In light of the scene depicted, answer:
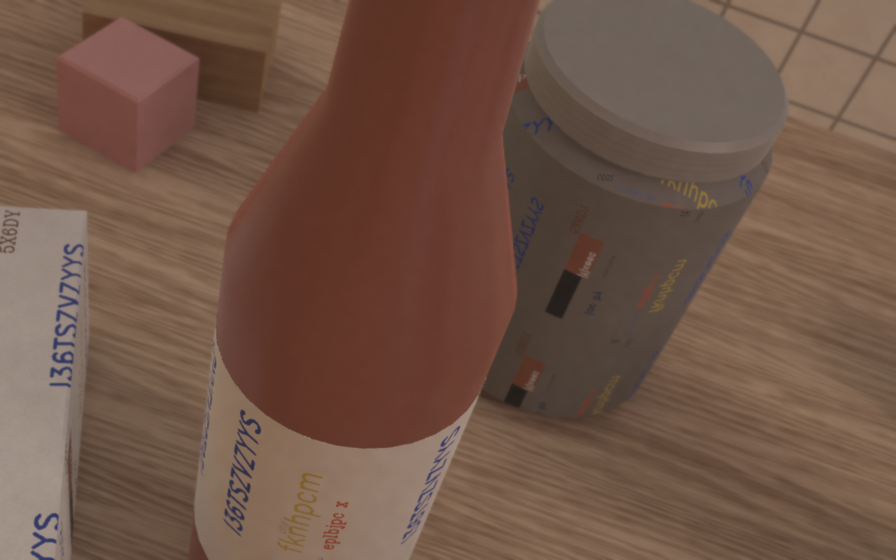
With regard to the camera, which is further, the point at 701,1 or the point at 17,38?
the point at 701,1

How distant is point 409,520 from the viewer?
0.251 meters

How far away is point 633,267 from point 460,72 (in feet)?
0.533

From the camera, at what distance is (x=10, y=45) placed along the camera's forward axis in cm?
44.5

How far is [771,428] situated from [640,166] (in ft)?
0.499

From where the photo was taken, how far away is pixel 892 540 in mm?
378

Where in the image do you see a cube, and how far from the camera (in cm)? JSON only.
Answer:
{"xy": [127, 93], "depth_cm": 38.7}

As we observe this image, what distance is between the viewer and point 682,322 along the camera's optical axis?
427mm

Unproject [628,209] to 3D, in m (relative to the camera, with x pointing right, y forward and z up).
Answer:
(0.051, 0.301, 0.020)

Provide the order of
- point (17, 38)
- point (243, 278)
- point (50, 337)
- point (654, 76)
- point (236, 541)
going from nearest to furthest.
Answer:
1. point (243, 278)
2. point (236, 541)
3. point (50, 337)
4. point (654, 76)
5. point (17, 38)

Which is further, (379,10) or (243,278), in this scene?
(243,278)

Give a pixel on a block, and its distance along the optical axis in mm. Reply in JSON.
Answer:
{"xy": [208, 35], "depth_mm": 430}

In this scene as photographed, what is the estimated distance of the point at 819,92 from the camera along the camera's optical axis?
0.725 meters

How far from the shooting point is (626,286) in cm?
32.4

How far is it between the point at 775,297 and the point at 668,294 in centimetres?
13.6

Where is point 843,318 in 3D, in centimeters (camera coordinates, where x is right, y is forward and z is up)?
(16.6, 45.1, -1.6)

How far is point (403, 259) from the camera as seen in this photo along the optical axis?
0.187 m

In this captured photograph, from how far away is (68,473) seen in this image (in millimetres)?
278

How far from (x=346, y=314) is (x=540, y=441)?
7.59 inches
